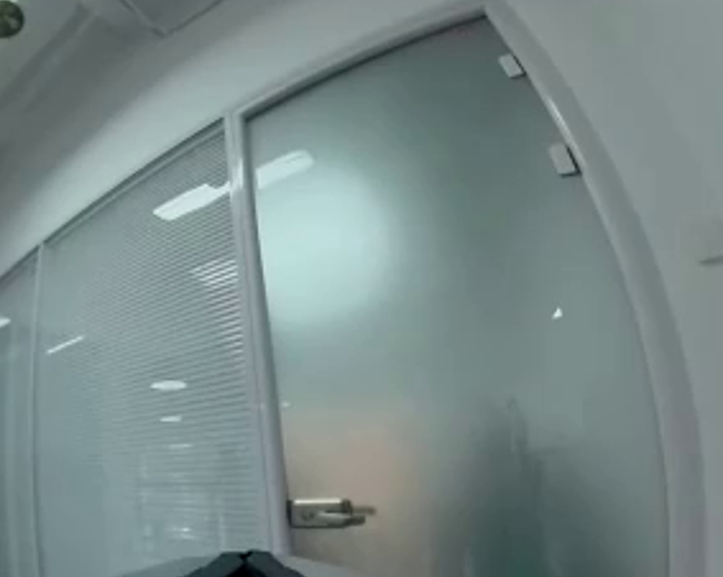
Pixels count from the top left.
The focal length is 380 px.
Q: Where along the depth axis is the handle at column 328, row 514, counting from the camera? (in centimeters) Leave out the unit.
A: 81.2
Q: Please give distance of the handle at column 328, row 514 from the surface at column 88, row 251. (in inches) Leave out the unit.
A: 54.7
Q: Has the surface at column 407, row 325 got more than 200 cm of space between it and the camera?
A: no
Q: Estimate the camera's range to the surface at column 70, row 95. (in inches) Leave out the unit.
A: 72.9
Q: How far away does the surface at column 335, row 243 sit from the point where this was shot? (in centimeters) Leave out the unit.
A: 102.7
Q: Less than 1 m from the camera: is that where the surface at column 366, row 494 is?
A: yes
